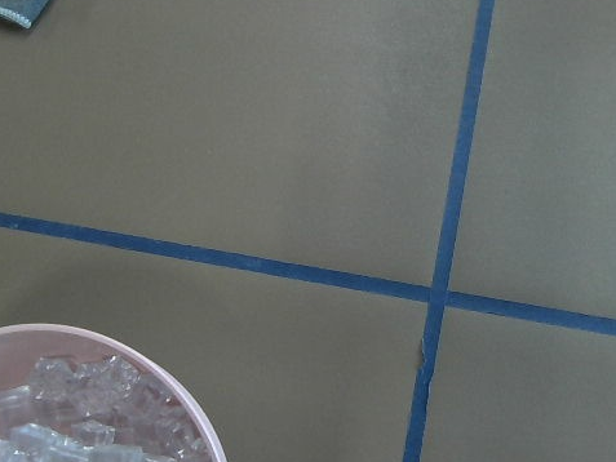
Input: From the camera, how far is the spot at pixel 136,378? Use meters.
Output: 0.339
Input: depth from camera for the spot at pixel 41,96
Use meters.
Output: 0.434
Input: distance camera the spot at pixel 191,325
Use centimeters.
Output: 38.8
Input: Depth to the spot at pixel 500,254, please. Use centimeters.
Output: 37.6
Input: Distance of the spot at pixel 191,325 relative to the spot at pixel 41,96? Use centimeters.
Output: 20.0
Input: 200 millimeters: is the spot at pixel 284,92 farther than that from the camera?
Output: Yes
